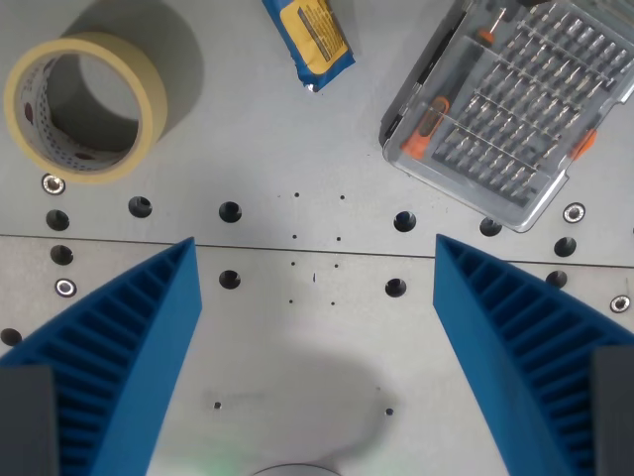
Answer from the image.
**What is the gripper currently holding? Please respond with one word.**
Nothing

**Looking at this photo, what's the depth of the point at (232, 351) in centimetres?**
53.1

**The point at (108, 274) or the point at (80, 49), farther from camera?**
point at (108, 274)

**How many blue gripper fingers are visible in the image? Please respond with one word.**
Two

**please estimate depth for the grey metal table @ (267, 149)
[centimetres]**
45.6

**distance camera the blue bag @ (310, 39)
[centimetres]**
39.7

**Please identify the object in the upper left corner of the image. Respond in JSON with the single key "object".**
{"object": "roll of tape"}

